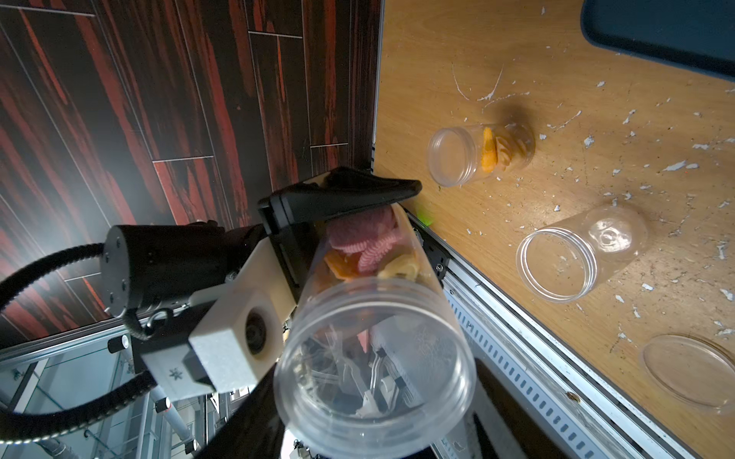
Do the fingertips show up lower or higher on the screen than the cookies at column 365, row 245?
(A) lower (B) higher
(A)
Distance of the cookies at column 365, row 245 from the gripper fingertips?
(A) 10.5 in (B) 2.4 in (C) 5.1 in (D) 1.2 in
(B)
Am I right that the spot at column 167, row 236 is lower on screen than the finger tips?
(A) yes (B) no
(B)
